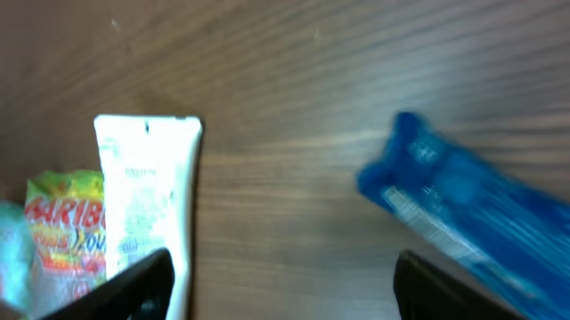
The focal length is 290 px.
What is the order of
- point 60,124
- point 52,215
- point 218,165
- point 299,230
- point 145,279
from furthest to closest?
point 60,124
point 52,215
point 218,165
point 299,230
point 145,279

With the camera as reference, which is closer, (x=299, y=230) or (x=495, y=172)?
(x=495, y=172)

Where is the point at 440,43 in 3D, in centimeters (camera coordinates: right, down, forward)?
(9.2, -6.8, 16.7)

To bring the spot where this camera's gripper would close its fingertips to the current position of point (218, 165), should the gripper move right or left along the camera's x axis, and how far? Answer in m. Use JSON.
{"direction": "left", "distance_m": 0.050}

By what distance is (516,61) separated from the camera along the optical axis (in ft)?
0.507

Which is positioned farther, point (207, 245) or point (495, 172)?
point (207, 245)

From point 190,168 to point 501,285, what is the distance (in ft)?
0.707

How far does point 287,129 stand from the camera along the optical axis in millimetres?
205

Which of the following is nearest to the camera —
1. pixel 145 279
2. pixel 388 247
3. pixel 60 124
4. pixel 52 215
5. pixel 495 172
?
pixel 145 279

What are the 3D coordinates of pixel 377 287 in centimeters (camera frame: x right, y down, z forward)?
(6.2, 8.4, 18.7)

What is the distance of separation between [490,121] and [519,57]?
0.036 metres

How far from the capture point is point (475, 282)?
0.167 m

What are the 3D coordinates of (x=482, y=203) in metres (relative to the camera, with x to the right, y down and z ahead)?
(0.107, 0.024, 0.153)

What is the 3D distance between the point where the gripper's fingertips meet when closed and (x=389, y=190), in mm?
108

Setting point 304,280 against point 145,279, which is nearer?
point 145,279

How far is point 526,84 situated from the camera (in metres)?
0.153

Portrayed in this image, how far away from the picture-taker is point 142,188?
0.210 metres

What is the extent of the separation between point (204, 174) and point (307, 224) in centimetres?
9.2

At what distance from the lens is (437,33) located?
0.549 ft

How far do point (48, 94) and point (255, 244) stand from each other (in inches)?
10.81

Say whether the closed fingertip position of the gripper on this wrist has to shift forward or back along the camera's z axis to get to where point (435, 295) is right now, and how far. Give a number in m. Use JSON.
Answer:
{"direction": "back", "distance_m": 0.025}

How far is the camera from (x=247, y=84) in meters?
0.214

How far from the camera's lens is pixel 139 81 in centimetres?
25.4

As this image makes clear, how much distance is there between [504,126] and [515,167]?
0.076 ft

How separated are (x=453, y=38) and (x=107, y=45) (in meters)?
0.283

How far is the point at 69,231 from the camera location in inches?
9.71

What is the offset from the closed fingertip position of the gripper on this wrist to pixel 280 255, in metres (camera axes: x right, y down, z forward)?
(-0.001, 0.036, 0.117)
